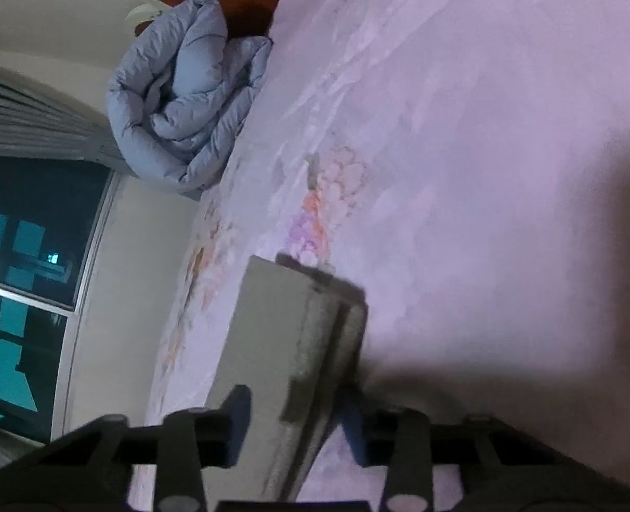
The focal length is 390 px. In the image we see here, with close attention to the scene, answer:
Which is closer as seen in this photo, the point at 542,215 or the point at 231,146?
the point at 542,215

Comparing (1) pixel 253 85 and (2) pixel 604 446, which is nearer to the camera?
(2) pixel 604 446

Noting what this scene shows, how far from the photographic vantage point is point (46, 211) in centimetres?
162.3

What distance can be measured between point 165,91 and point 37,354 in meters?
1.60

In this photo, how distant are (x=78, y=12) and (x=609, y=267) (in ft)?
5.41

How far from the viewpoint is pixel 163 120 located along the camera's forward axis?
802 millimetres

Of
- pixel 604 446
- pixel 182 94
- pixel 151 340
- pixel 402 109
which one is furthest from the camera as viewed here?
pixel 151 340

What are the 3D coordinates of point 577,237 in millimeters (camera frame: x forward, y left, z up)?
(86, -69, 7)

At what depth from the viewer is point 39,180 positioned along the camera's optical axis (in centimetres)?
160.1

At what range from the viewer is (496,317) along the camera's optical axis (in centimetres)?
10.4

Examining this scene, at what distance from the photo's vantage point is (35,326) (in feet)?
5.27

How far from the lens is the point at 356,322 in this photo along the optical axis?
0.16 metres

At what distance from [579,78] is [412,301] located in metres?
0.10

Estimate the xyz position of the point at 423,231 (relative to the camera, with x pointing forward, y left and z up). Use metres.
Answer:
(0.140, -0.040, 0.010)

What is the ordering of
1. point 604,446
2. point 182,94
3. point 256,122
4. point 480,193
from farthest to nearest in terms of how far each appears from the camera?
1. point 182,94
2. point 256,122
3. point 480,193
4. point 604,446

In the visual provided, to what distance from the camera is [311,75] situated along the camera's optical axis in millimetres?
397

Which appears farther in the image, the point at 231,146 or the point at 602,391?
the point at 231,146

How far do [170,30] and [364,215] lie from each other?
84.5cm

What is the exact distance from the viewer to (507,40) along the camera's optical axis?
123mm

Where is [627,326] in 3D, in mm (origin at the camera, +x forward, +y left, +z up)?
(67, -72, -13)

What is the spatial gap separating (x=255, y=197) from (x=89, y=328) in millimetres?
1663

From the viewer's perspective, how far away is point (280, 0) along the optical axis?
824mm

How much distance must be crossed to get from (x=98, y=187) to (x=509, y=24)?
6.505 ft
